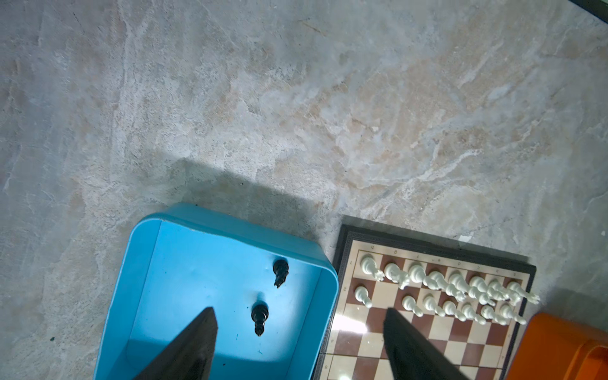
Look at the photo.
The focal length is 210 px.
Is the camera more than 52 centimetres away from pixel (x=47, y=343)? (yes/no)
No
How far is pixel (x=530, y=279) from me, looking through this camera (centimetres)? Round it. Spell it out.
Thirty centimetres
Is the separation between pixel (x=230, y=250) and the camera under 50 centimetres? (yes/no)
Yes
